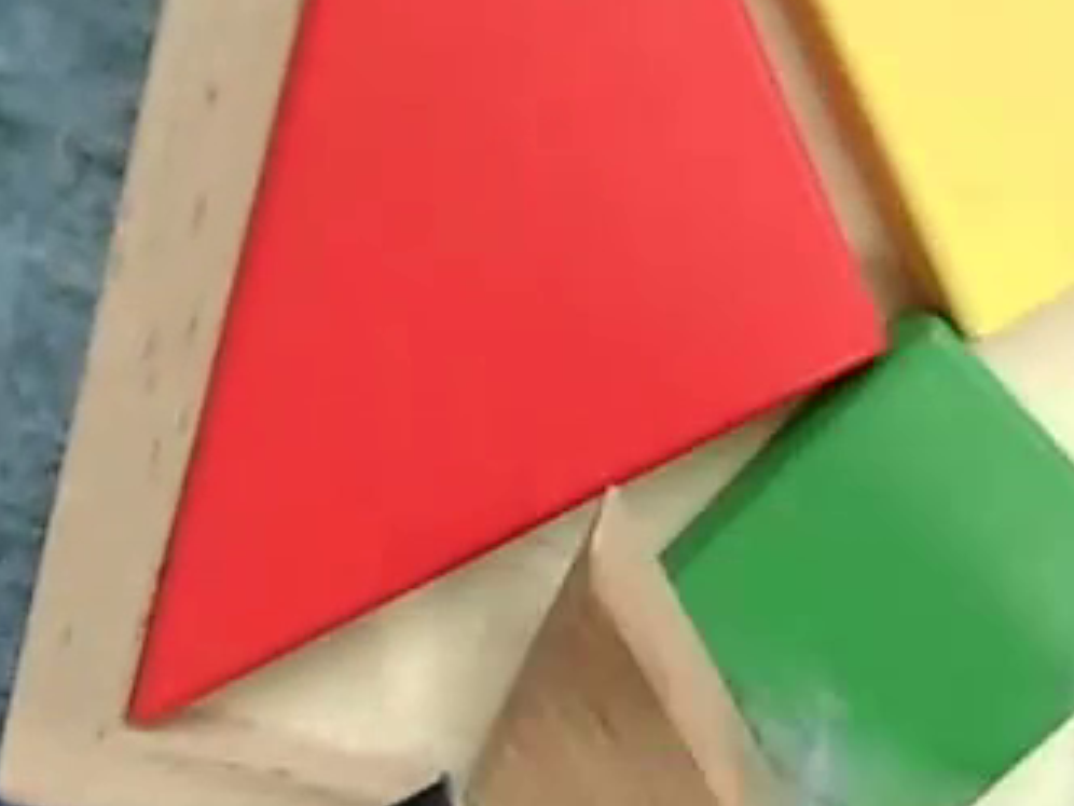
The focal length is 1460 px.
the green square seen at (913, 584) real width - 3 centimeters.
